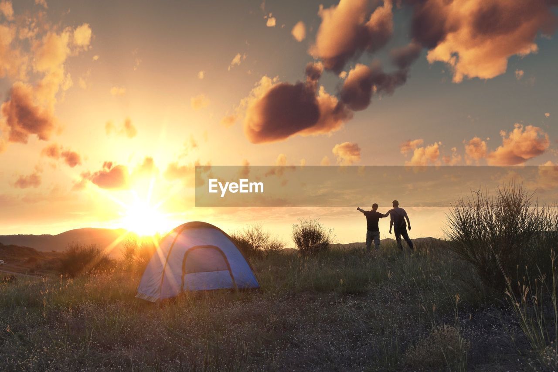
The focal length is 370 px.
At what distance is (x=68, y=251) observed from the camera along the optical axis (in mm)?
21281

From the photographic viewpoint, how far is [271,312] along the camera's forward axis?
7883 millimetres

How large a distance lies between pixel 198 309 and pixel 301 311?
225 cm

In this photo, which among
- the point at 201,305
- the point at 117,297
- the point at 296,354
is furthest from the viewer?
the point at 117,297

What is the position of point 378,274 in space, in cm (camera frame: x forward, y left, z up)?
(1067, -286, -254)

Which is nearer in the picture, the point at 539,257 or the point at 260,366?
the point at 260,366

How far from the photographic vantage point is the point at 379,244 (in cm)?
1628

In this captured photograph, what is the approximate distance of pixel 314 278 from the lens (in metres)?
10.7

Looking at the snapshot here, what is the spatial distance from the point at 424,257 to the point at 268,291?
6094 millimetres

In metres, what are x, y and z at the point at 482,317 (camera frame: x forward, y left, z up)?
(6.35, -3.49, -2.25)

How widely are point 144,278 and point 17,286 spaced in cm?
582

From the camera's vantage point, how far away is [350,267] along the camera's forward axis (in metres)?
12.2

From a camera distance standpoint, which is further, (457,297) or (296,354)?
(296,354)

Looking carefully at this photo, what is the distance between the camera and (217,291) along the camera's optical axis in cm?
1030

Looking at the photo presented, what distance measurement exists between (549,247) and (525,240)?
0.67 metres

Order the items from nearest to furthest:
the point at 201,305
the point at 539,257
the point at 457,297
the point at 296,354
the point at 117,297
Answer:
the point at 457,297, the point at 296,354, the point at 539,257, the point at 201,305, the point at 117,297

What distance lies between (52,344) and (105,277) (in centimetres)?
753

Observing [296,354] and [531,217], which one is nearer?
[296,354]

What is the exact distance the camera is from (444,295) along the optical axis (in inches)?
299

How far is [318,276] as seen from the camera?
10766 mm

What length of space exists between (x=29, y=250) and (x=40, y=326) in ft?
133

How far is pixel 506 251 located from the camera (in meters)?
6.82

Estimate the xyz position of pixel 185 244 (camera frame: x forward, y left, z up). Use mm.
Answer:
(10570, 2655, -1679)
